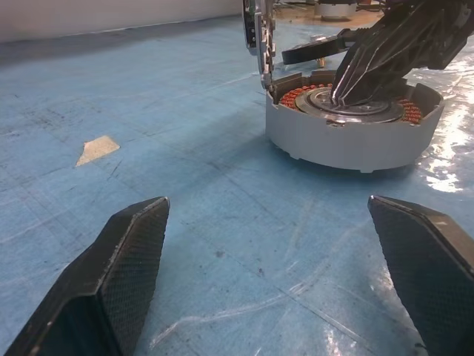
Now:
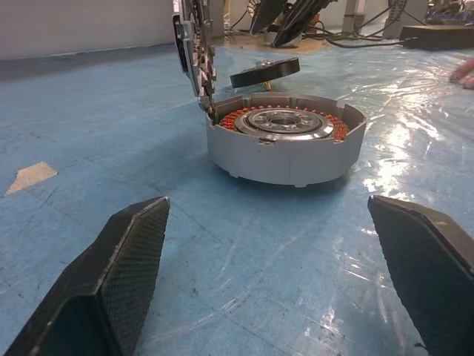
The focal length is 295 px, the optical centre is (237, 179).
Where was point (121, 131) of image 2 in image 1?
[176, 107]
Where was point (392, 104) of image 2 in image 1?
[463, 84]
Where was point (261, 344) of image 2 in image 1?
[331, 330]
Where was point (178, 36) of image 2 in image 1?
[246, 9]
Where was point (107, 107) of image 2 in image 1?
[160, 82]
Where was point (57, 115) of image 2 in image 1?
[114, 90]
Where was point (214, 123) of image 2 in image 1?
[275, 102]
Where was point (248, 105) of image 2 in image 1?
[307, 83]
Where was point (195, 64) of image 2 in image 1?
[263, 40]
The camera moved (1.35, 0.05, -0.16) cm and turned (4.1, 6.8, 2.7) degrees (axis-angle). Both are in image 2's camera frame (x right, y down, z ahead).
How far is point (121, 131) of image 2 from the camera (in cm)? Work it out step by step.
In image 1: (176, 107)
Lens distortion: small
Without the rotation = (176, 107) rotated by (-4.1, -6.8, -2.7) degrees = (137, 131)
Parallax in x = 137 - 121 = 16 px
Pixels from centre = 137 - 237 = -100 px
Depth = (focal length × move right - pixels from centre × move ahead) / parallax = (295 × 1.35 - (-100) × (-0.16)) / 16 = (398.25 - 16) / 16 = 382.25 / 16 = 23.9 cm
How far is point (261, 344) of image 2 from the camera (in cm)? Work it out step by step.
In image 1: (331, 330)
Lens distortion: small
Without the rotation = (331, 330) rotated by (-4.1, -6.8, -2.7) degrees = (304, 348)
Parallax in x = 304 - 261 = 43 px
Pixels from centre = 304 - 237 = 67 px
Depth = (focal length × move right - pixels from centre × move ahead) / parallax = (295 × 1.35 - 67 × (-0.16)) / 43 = (398.25 - (-10.72)) / 43 = 408.97 / 43 = 9.5 cm
